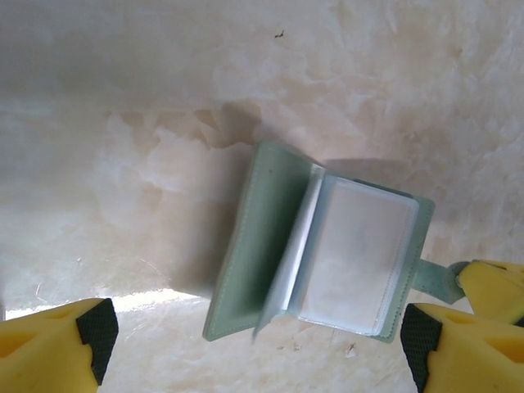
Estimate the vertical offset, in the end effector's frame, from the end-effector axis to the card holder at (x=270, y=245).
3.6 cm down

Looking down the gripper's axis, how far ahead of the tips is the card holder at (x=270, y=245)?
9.0 cm

